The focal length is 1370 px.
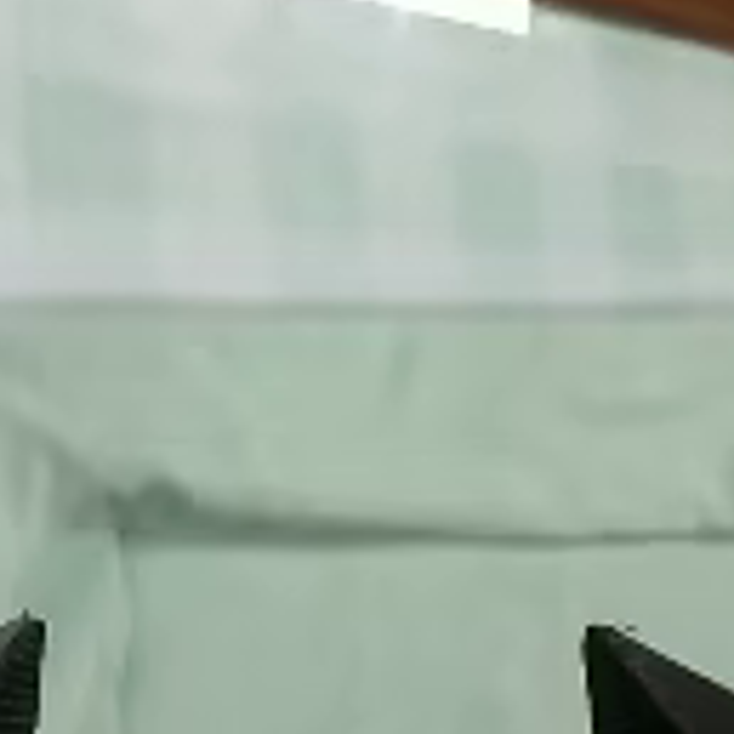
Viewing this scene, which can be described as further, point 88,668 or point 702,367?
point 702,367

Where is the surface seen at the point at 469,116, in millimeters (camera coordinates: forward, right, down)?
(471, 35, -85)

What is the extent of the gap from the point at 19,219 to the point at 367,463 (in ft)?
0.416

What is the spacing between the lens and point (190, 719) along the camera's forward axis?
371 millimetres

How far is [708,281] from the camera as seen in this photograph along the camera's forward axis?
0.526m

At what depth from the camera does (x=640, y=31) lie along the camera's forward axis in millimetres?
530

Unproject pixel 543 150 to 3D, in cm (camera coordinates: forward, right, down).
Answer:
(48.8, 6.2, -7.6)

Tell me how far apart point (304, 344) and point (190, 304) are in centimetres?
3.9

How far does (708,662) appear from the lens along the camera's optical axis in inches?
19.25

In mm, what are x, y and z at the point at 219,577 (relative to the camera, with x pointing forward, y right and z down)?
(384, -42, 60)

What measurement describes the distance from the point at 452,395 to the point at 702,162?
0.161 meters

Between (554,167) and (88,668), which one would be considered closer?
(88,668)

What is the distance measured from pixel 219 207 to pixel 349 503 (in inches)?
3.82

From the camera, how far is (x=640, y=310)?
502 mm

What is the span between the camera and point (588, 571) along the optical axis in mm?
463

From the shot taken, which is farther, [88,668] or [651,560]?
[651,560]

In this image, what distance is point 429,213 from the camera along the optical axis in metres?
0.455

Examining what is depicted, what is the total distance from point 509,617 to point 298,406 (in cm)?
10.1

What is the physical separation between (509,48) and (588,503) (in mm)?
162

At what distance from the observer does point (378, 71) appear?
451mm

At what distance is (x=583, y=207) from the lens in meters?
0.495
